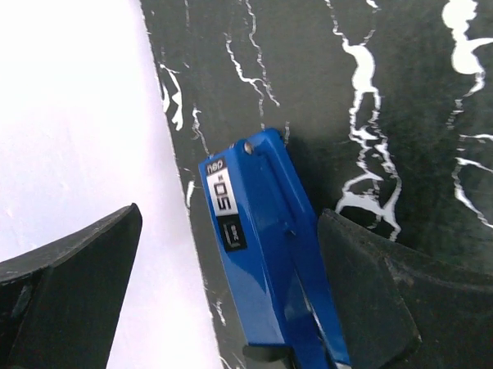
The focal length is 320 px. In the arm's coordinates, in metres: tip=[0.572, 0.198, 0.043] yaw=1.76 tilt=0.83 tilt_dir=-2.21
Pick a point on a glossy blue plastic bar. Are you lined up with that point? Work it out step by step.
Glossy blue plastic bar: at (262, 246)
Going straight down, the gripper lands at: (260, 197)
Offset right in the image ≈ 0.023 m
Offset up in the image ≈ -0.005 m
Image right, in the arm's axes = (cos(yaw), sin(yaw)) = (cos(1.76), sin(1.76)) = (-0.188, 0.982)
Image up, in the arm's axes = (-sin(yaw), cos(yaw)) = (-0.982, -0.188)
Move = offset right × image right + offset up × image up = 0.023 × (-0.188, 0.982) + (-0.005) × (-0.982, -0.188) = (0.001, 0.024) m
Goal = tip + move = (0.572, 0.198) + (0.001, 0.024) = (0.573, 0.222) m
Distance to move = √(0.001² + 0.024²) = 0.024 m
Lined up (within 0.02 m)? 0.024 ≥ 0.02, so no
